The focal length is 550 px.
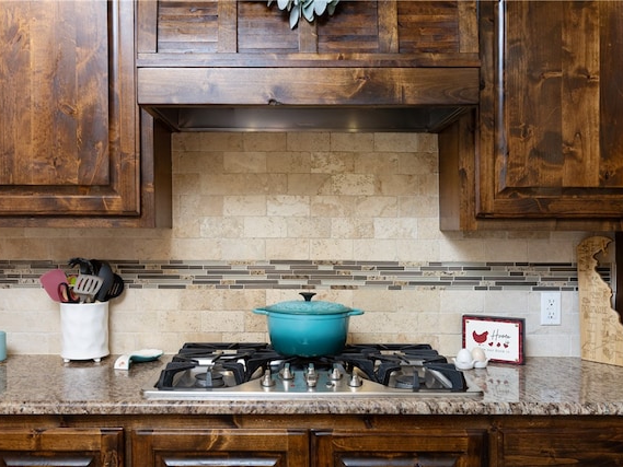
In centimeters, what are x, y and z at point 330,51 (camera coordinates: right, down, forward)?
(6, -56, 170)

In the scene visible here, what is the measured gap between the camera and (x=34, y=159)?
1.79m

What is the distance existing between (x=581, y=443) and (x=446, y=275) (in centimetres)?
77

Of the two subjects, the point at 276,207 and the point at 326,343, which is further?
the point at 276,207

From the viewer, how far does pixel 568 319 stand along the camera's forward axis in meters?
2.12

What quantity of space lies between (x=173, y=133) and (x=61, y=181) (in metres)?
0.49

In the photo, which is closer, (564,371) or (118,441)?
(118,441)

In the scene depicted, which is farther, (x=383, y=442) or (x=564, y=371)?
(x=564, y=371)

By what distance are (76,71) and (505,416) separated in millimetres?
1677

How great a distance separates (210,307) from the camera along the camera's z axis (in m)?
2.15

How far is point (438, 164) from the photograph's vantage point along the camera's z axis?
2.14m

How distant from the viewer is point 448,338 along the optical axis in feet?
7.01

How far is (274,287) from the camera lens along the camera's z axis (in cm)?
215

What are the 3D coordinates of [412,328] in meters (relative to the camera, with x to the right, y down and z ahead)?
(0.39, 0.37, 2.14)

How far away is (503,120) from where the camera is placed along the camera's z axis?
5.76ft

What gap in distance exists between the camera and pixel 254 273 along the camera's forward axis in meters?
2.15

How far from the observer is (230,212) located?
7.06ft

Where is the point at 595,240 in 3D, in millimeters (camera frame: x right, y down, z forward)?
(1065, 25, 2063)

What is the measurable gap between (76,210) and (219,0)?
808 mm

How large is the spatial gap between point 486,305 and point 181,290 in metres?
1.19

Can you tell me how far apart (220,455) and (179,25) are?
128cm
